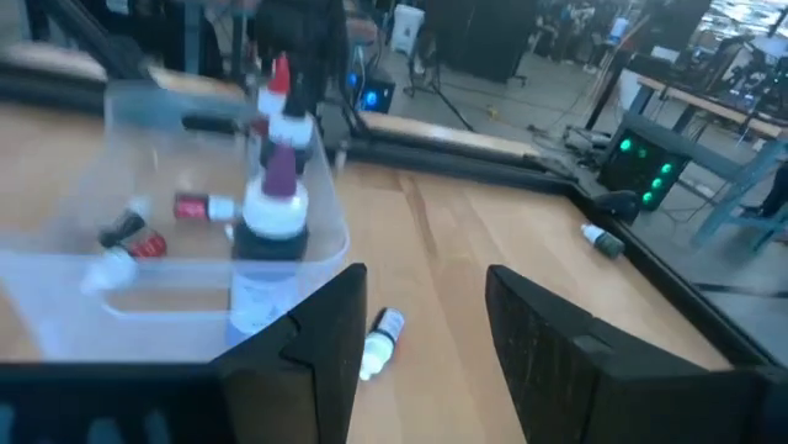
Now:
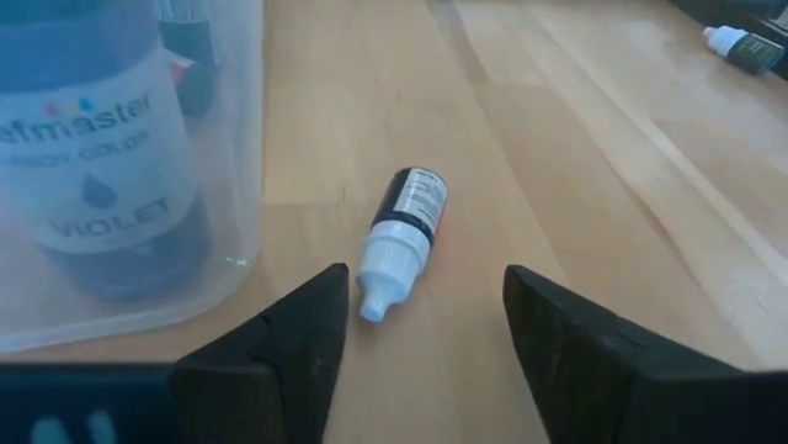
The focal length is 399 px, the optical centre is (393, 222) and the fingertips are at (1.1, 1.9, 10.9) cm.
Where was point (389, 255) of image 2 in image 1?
[373, 350]
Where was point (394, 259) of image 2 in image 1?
[375, 352]
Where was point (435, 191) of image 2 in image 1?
[398, 321]
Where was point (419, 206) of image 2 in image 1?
[390, 327]
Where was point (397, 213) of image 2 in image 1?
[379, 330]
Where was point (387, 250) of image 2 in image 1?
[373, 348]
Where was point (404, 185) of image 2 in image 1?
[383, 316]
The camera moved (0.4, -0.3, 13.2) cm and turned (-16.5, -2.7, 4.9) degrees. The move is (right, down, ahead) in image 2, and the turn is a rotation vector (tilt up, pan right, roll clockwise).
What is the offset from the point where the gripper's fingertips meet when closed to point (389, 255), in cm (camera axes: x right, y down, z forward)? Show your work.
Match in image 1: (373, 350)
Lens distortion: small
Without the rotation = (373, 350) rotated by (16.5, 2.7, -4.9) degrees = (398, 231)
Parallax in y = 231 - 255 = -24 px
Pixels from centre = 231 - 222 = 9 px
Depth = (focal length * move down - pixels from centre * move ahead) / parallax = (399 * (-0.3) - 9 * 13.2) / (-24) = (-119.7 - 118.8) / (-24) = -238.5 / (-24) = 9.9 cm
Right of the camera = (x - centre x) * depth / focal length = (389 - 393) * 9.9 / 399 = -0.1 cm
Down from the camera = (y - centre y) * depth / focal length = (255 - 222) * 9.9 / 399 = 0.8 cm
Offset = (right, down, depth) - fingertips = (-0.1, 0.8, 9.9) - (1.1, 1.9, 10.9) = (-1.2, -1.1, -1.0) cm
If I closed now, would that point be between the fingertips? maybe
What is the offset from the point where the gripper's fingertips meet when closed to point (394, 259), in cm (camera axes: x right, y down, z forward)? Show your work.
Match in image 1: (375, 352)
Lens distortion: small
Without the rotation = (375, 352) rotated by (16.5, 2.7, -4.9) degrees = (400, 233)
Parallax in y = 233 - 259 = -26 px
Pixels from centre = 233 - 222 = 11 px
Depth = (focal length * move down - pixels from centre * move ahead) / parallax = (399 * (-0.3) - 11 * 13.2) / (-26) = (-119.7 - 145.2) / (-26) = -264.9 / (-26) = 10.2 cm
Right of the camera = (x - centre x) * depth / focal length = (394 - 393) * 10.2 / 399 = 0.0 cm
Down from the camera = (y - centre y) * depth / focal length = (259 - 222) * 10.2 / 399 = 0.9 cm
Offset = (right, down, depth) - fingertips = (0.0, 0.9, 10.2) - (1.1, 1.9, 10.9) = (-1.1, -1.0, -0.7) cm
If I closed now, would that point be between the fingertips? maybe
